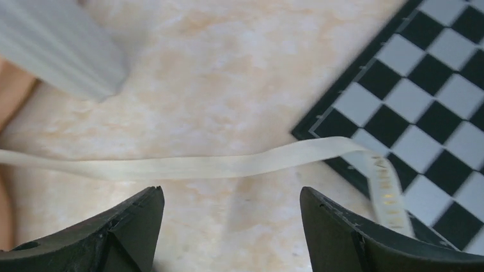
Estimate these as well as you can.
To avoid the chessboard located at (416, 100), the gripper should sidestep left.
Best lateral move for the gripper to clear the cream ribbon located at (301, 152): left.
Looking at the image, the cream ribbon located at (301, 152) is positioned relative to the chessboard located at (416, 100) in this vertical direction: down.
